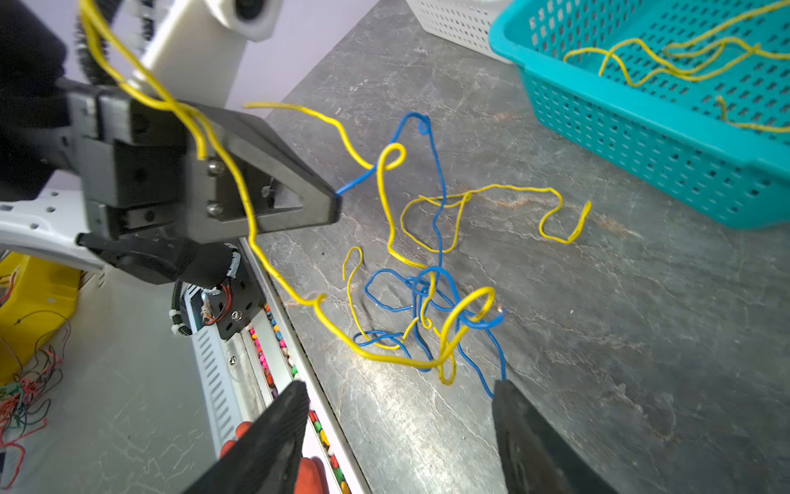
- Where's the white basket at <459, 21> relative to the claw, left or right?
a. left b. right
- b
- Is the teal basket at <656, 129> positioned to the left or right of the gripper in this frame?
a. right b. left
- a
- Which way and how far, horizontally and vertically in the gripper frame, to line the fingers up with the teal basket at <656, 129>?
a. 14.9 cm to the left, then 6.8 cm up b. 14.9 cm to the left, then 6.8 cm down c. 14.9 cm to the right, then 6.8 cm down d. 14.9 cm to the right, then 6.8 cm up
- d
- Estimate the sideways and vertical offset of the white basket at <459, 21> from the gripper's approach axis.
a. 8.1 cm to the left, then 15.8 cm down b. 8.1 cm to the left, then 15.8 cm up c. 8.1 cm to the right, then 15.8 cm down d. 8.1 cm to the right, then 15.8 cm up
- d
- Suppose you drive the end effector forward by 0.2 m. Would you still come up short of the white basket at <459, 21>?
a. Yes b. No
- a
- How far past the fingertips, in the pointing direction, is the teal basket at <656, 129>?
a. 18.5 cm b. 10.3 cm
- b
